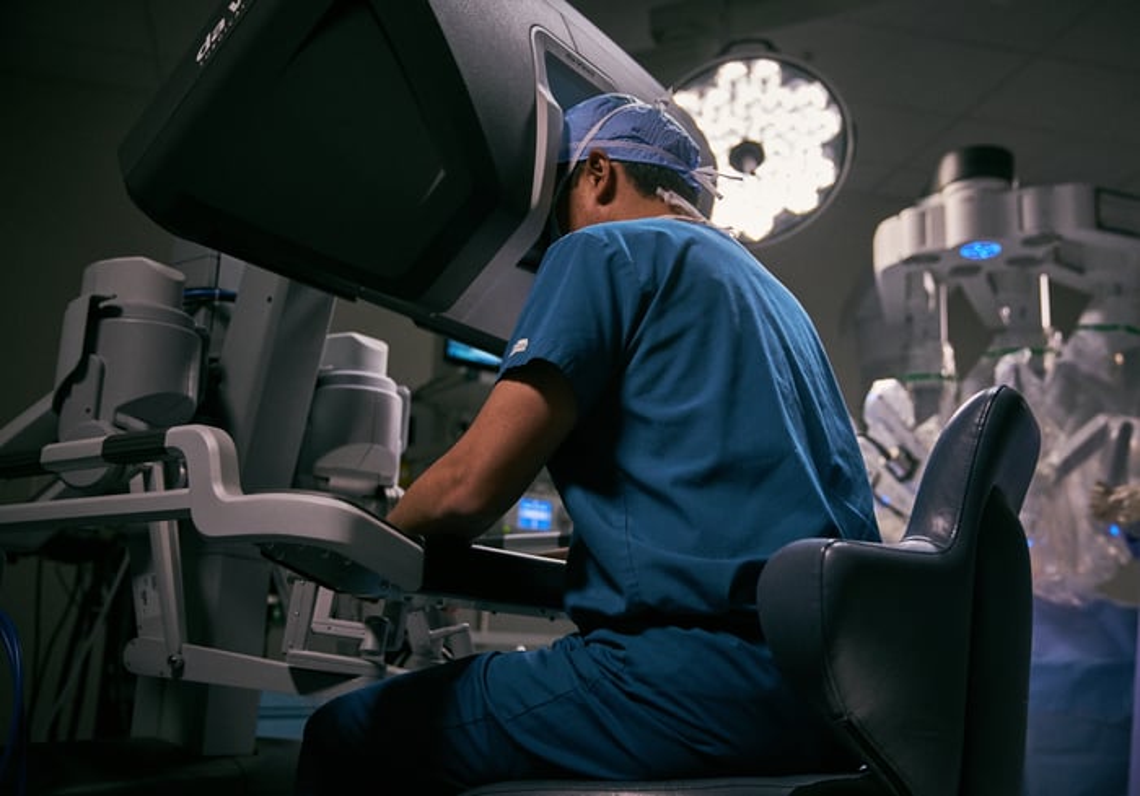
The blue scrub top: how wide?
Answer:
0.61 m
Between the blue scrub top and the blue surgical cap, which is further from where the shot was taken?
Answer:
The blue surgical cap
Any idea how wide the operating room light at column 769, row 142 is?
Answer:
0.57 m
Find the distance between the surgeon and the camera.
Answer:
2.32 m
